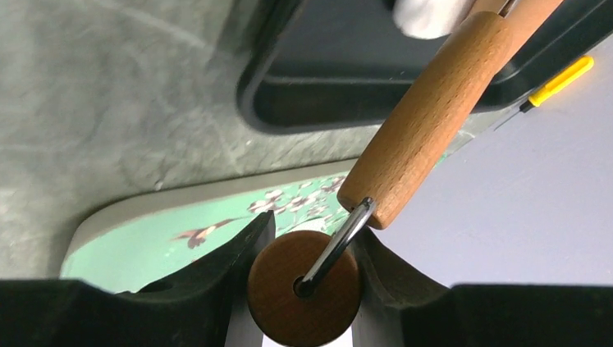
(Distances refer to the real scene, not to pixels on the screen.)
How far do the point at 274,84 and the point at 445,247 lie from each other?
556 mm

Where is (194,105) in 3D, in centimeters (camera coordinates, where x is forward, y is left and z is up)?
(16.9, 5.2, 3.2)

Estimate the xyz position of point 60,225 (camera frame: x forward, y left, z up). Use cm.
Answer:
(20.9, 14.1, -3.0)

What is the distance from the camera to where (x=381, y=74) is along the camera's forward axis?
22.8 centimetres

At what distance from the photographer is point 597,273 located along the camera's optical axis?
0.459 meters

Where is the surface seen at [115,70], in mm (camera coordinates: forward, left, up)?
(131, 69, 37)

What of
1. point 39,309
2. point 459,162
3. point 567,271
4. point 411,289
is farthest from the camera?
point 459,162

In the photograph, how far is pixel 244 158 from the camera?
9.64 inches

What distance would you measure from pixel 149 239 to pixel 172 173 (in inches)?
3.74

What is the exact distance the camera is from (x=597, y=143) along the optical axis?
44.4 centimetres

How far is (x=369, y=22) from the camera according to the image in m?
0.174

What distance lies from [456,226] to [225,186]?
1.602ft

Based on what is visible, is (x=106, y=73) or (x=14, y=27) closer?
(x=14, y=27)

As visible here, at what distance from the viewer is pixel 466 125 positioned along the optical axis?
0.469m

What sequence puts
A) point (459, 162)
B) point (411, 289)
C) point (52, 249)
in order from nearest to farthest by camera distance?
point (411, 289), point (52, 249), point (459, 162)

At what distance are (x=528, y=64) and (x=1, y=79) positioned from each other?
39.1cm

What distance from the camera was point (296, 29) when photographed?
0.155m

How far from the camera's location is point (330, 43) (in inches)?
6.87

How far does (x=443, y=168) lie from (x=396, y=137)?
0.534 m

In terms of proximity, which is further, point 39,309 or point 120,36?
point 120,36

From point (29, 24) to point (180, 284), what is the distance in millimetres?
89

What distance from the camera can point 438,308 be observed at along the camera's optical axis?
1.57 inches

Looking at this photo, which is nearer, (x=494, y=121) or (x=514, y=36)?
(x=514, y=36)
